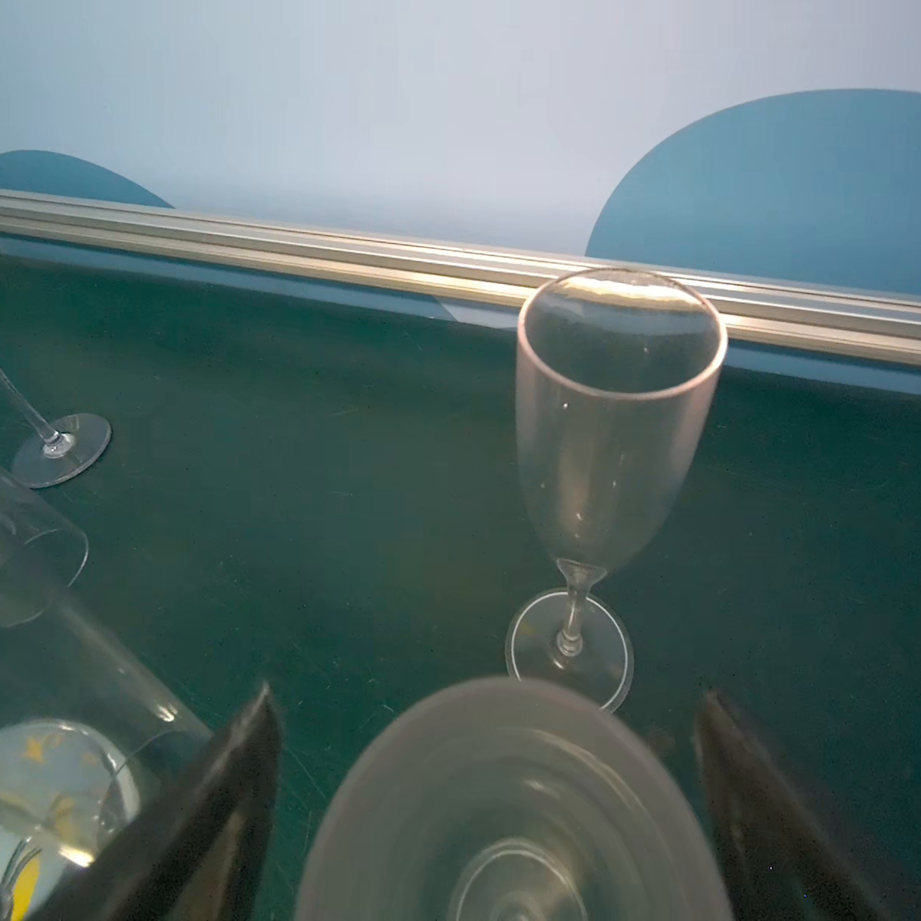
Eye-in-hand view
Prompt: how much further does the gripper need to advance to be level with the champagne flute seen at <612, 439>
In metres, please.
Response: Around 0.055 m forward.

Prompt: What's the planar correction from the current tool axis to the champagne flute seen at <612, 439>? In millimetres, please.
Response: It's 37 mm right and 24 mm up.

